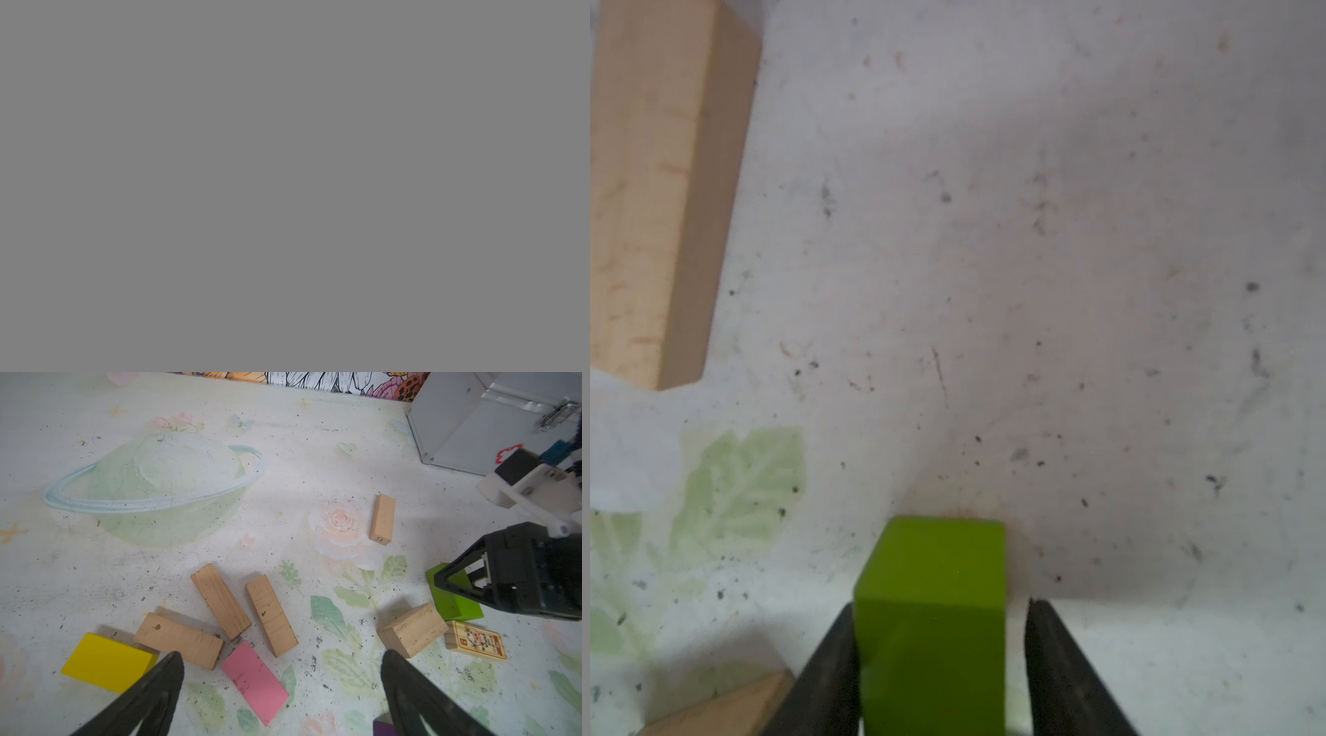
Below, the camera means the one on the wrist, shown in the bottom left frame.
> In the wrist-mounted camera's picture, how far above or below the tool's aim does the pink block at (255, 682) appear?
Down by 93 mm.
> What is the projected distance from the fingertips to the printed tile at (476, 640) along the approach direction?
98 mm.
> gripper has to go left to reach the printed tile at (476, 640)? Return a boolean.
False
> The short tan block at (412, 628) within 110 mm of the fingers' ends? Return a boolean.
False
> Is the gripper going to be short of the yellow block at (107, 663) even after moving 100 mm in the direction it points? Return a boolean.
False
